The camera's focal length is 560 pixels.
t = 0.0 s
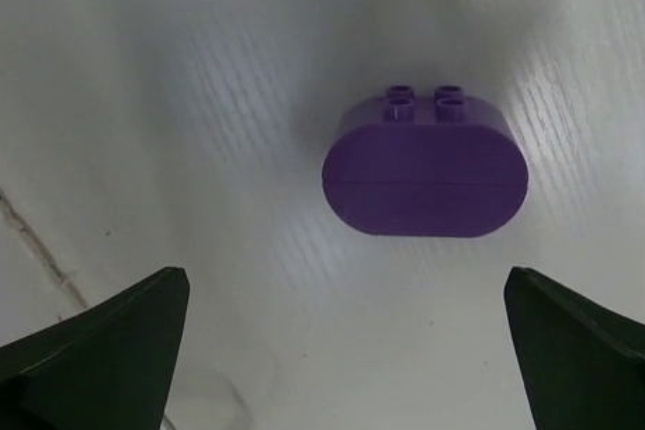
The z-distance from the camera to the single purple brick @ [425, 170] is 6.4 in.
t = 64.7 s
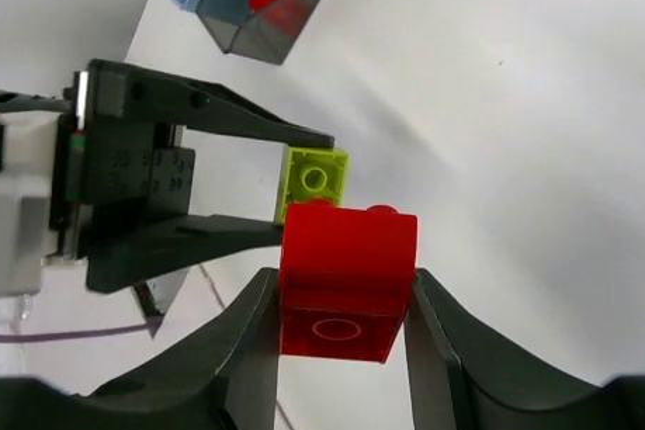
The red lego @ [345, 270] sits 5.0 in from the camera.
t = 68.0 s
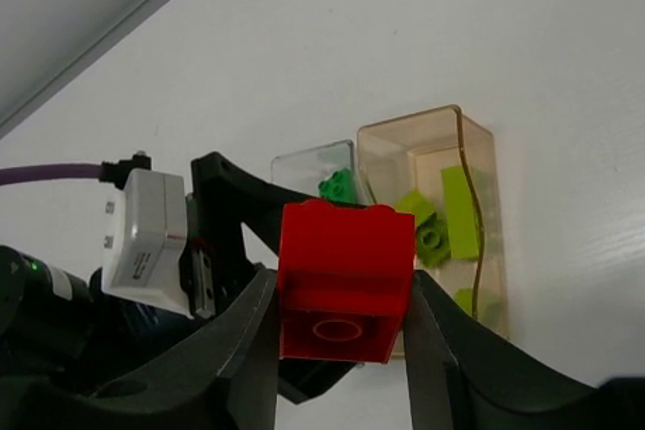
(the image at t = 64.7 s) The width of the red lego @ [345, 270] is 1.2 in.
